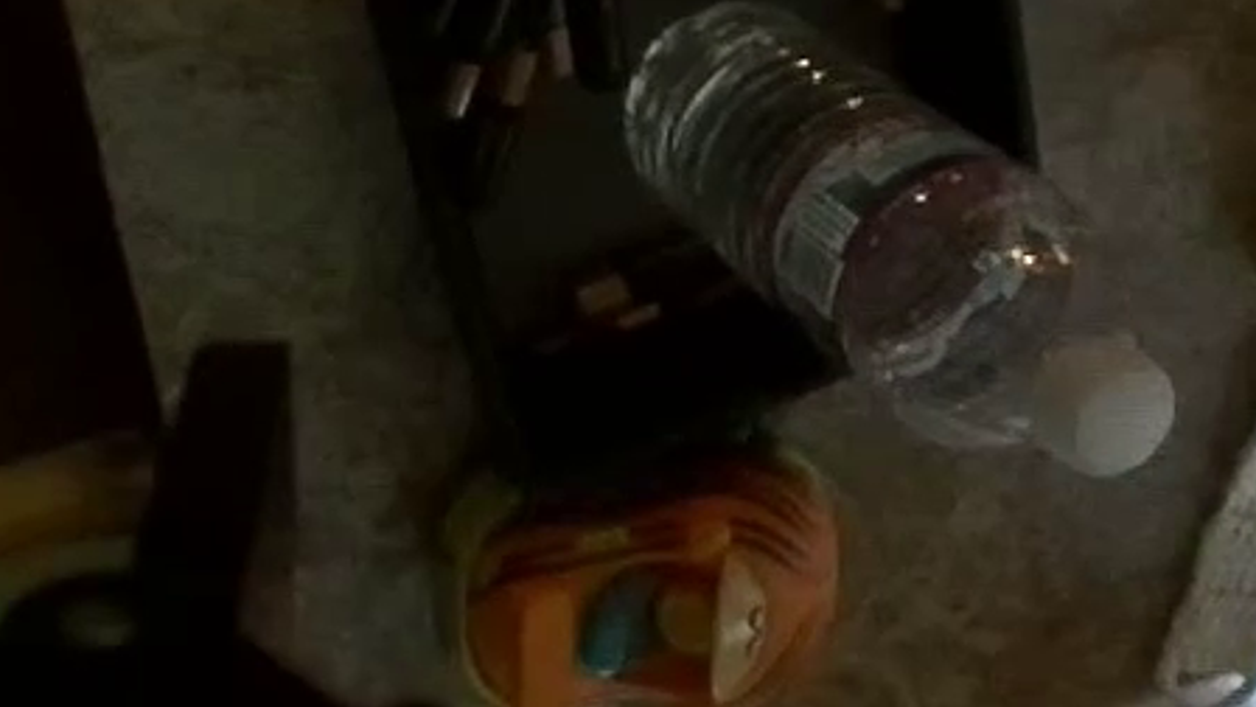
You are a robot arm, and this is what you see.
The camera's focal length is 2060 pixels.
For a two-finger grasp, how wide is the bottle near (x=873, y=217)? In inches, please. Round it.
2 in
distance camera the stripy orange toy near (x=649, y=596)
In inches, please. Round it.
23 in
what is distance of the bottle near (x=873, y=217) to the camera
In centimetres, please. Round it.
46 cm
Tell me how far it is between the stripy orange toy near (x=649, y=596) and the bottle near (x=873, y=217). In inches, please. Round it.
6 in
